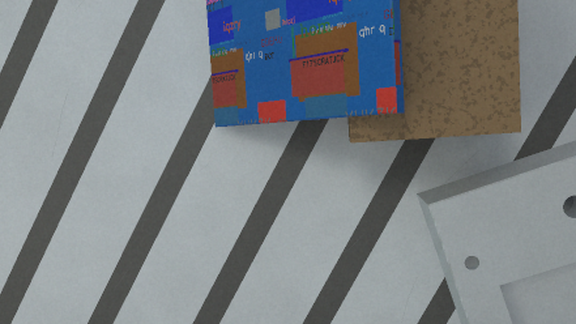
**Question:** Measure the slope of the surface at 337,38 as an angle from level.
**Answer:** About 44°.

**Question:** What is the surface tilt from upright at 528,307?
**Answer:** About 90°.

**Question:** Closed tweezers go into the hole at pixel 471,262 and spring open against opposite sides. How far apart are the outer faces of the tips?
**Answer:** About 5 millimetres.

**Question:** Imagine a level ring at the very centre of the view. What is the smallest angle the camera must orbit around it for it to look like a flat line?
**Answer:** About 84°.

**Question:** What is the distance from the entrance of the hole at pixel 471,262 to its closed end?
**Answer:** About 4 millimetres.

